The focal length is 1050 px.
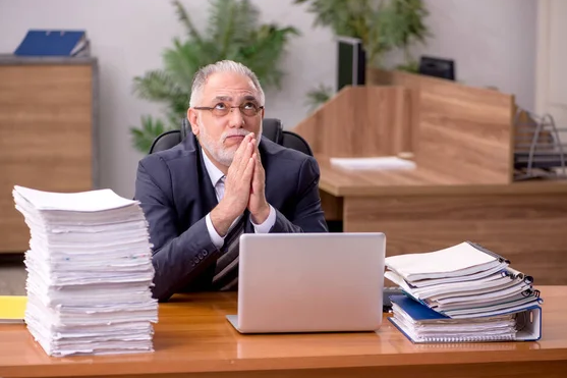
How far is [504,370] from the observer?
2245mm

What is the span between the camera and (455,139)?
4950 mm

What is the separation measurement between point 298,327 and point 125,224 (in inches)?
17.2

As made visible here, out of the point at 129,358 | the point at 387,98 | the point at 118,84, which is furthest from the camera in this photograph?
the point at 118,84

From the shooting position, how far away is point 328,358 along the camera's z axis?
7.01 feet

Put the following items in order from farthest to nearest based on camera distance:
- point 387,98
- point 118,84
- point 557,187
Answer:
1. point 118,84
2. point 387,98
3. point 557,187

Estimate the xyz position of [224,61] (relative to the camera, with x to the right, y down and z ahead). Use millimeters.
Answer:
(-163, -352, 2919)

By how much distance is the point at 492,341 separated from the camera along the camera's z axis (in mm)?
2279

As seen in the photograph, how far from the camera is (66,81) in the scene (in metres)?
6.21

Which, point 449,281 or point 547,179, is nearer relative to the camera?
point 449,281

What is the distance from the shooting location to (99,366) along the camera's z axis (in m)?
2.05

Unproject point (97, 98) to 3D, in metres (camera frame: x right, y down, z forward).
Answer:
(-1.10, -0.54, 6.26)

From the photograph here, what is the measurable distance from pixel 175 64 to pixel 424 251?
2.65m

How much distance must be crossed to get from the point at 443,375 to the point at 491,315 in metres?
0.17

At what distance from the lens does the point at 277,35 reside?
6.81 metres

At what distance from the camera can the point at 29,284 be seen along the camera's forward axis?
227 cm

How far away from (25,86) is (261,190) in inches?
153

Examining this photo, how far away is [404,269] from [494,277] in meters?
0.21

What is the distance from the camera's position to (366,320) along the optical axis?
90.5 inches

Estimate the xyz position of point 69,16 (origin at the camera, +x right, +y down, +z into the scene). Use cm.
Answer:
(-139, -112, 688)

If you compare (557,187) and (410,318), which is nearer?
(410,318)

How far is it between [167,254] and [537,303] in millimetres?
902
